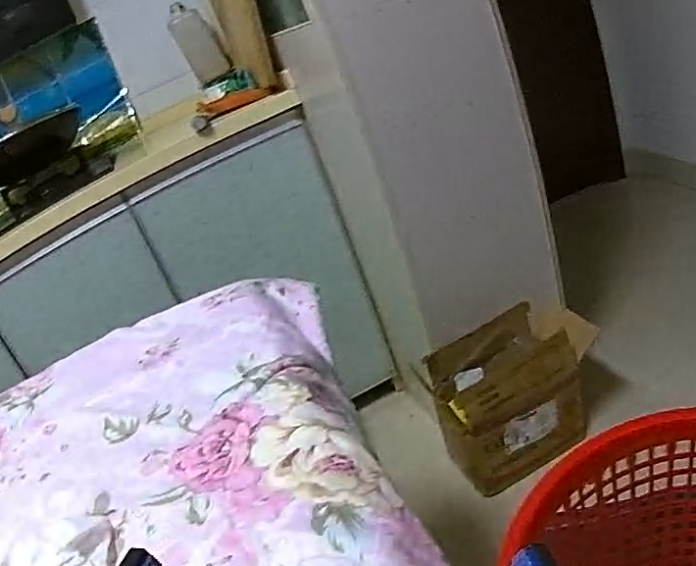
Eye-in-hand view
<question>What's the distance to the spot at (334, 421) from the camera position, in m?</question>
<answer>~0.379 meters</answer>
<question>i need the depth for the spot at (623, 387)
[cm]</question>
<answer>~124.9 centimeters</answer>
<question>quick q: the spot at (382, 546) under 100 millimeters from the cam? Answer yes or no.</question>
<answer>no</answer>
